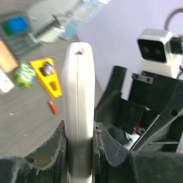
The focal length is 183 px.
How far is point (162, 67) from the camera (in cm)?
25.8
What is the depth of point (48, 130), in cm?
52.9
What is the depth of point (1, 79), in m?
0.431
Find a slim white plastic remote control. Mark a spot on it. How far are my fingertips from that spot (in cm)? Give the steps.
Where the fingertips would meet: pixel (82, 124), depth ≈ 14.9 cm
Slim white plastic remote control: pixel (78, 97), depth ≈ 9.0 cm
Ahead = object depth − fingertip depth = 9.0 − 14.9 = -5.9 cm
Right of the fingertips ≈ -0.1 cm
Down from the fingertips ≈ -2.1 cm
Total distance = √(ahead² + right² + down²) = √((-5.9)² + (-0.1)² + (-2.1)²) = 6.3 cm
